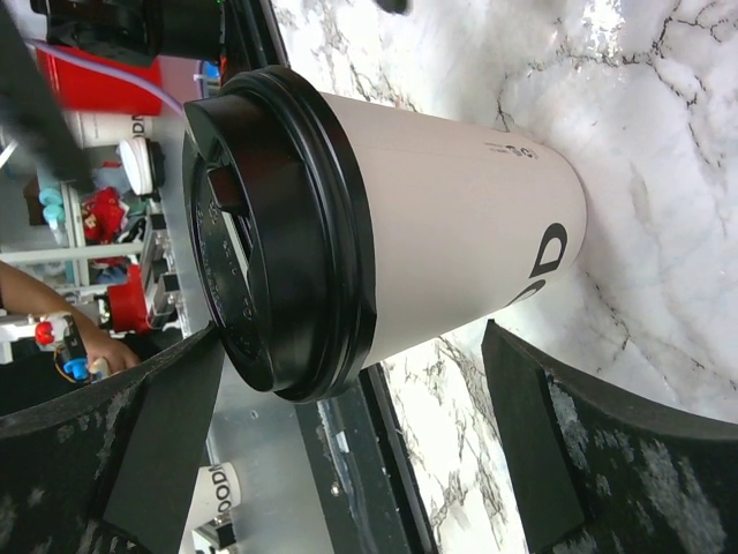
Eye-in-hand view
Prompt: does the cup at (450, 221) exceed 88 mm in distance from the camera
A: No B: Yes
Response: B

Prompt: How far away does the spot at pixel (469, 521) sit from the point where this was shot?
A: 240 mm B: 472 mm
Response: A

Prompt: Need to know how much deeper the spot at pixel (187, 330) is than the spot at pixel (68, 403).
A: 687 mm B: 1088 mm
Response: A

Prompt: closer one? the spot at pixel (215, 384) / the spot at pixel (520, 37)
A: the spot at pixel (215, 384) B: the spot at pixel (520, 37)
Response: A

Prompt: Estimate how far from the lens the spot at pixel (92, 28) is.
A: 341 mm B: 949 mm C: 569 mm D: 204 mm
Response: A

